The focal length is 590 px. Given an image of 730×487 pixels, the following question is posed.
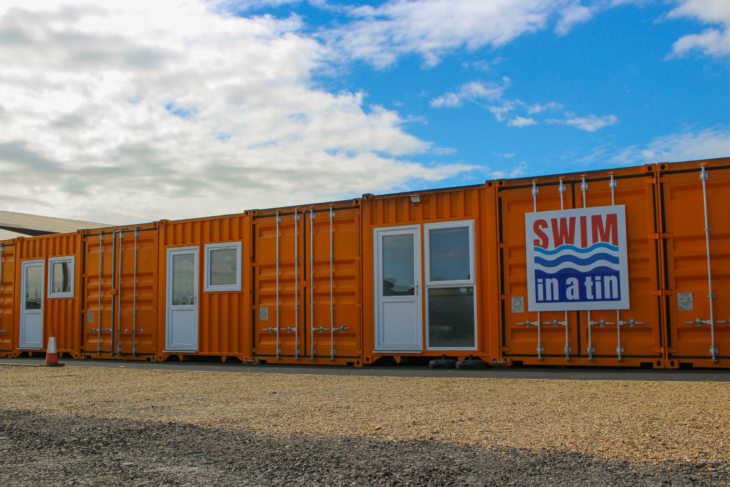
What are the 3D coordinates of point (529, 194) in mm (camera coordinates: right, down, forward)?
(2480, -730, 8953)

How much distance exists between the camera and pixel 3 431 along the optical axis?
203 inches

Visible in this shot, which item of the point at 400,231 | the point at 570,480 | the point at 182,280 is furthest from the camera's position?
the point at 182,280

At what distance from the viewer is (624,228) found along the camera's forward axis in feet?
27.3

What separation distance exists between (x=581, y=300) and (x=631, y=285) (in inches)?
27.6

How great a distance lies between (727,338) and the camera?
780 cm

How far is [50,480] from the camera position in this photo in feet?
12.1

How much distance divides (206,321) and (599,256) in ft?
23.5

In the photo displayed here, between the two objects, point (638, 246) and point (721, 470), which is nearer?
point (721, 470)

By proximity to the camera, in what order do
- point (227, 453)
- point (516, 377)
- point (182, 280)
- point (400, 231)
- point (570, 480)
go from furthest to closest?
point (182, 280)
point (400, 231)
point (516, 377)
point (227, 453)
point (570, 480)

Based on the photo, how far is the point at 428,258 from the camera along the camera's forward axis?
952cm

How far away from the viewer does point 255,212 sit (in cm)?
1107

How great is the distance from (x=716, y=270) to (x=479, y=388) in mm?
3631

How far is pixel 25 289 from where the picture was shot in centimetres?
1428

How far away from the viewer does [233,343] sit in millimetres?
11109

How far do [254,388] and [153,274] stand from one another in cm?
564

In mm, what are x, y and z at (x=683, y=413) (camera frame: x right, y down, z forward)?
(2747, 1469, 5129)

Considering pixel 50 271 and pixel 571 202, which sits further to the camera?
pixel 50 271

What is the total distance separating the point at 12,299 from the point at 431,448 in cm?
1376

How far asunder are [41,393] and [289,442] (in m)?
4.75

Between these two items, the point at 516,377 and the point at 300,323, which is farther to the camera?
the point at 300,323

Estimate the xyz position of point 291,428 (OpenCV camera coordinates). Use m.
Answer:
(-0.61, 1.56, 5.00)

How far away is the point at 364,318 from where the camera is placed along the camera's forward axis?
9.90 m
